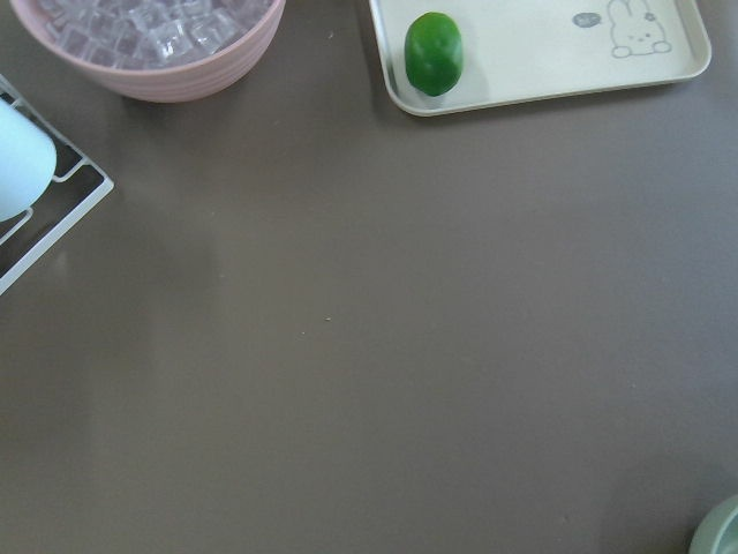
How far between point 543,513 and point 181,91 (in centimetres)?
41.1

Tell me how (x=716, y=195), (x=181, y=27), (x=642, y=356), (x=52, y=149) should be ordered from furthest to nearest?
1. (x=716, y=195)
2. (x=642, y=356)
3. (x=181, y=27)
4. (x=52, y=149)

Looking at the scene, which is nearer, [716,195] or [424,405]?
[424,405]

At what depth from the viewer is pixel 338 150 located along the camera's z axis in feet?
1.496

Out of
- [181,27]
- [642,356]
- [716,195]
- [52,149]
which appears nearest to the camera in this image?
[52,149]

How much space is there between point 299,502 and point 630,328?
296 mm

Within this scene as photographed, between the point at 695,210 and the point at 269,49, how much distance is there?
0.401 m

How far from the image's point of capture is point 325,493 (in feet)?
1.291

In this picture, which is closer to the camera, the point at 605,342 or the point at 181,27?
the point at 181,27

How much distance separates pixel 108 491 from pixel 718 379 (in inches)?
18.87

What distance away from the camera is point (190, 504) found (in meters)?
0.385

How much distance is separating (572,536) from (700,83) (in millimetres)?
419

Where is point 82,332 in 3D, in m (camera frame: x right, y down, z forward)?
(-0.218, 0.040, 0.406)

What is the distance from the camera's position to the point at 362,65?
476 millimetres

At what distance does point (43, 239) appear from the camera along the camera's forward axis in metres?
0.413

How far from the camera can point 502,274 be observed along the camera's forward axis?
1.452ft

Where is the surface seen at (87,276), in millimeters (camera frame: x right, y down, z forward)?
(-219, -3, 416)

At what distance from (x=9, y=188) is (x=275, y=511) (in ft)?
0.905

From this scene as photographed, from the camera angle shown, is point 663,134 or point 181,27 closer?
point 181,27

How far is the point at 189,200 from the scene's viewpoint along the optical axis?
43.6 cm

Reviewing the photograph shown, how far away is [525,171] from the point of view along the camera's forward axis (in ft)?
1.527

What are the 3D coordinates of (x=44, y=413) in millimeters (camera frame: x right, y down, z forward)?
(-238, 98, 391)

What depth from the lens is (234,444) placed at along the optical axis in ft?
1.301
